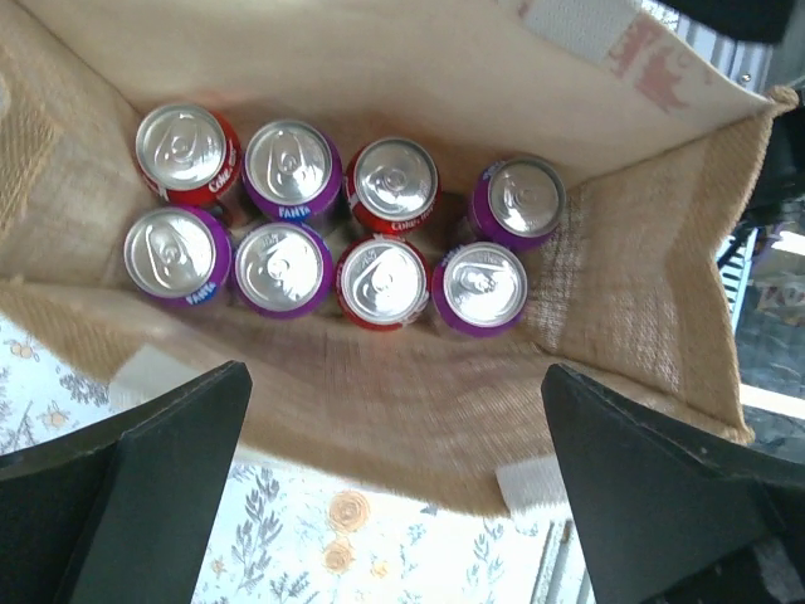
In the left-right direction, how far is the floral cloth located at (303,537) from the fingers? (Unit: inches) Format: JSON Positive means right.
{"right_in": -3.3}
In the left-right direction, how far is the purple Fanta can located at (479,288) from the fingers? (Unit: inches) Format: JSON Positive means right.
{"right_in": 2.0}
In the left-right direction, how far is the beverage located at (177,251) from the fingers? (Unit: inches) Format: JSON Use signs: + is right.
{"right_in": -5.3}
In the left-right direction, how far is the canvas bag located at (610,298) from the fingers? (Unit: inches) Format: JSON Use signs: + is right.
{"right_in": 4.7}
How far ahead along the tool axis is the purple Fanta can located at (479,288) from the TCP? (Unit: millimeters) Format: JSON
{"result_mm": 127}
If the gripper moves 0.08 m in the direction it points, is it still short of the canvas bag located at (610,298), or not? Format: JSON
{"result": true}
